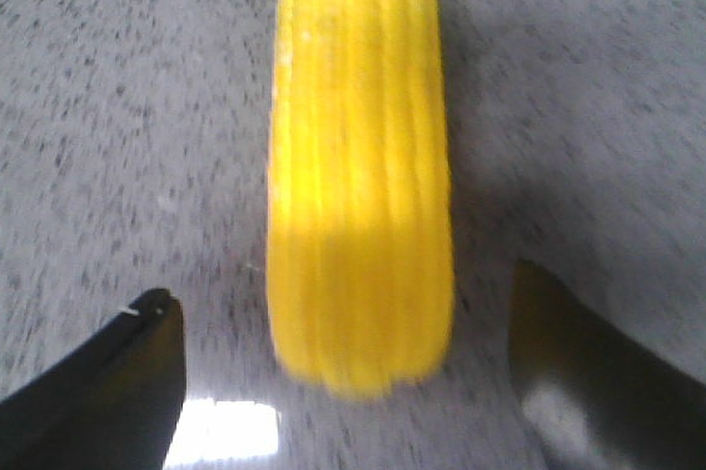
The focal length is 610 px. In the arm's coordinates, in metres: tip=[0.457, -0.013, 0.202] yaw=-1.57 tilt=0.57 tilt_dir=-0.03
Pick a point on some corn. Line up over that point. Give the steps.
Corn: pixel (361, 273)
Spot straight below the gripper: (351, 321)
Offset right in the picture ~ 0.003 m
Offset up in the picture ~ 0.012 m
Picture right, in the arm's axes = (cos(yaw), sin(yaw)) = (cos(-1.57), sin(-1.57)) = (0.001, -1.000)
Picture up, in the arm's axes = (-sin(yaw), cos(yaw)) = (1.000, 0.001)
Move = offset right * picture right + offset up * picture up = 0.003 * (0.001, -1.000) + 0.012 * (1.000, 0.001) = (0.012, -0.003) m
New position = tip + move = (0.457, -0.013) + (0.012, -0.003) = (0.469, -0.016) m
Length of the move = sqrt(0.012**2 + (-0.003)**2) = 0.012 m
Lined up before moving (within 0.02 m)? 0.012 < 0.02, so yes
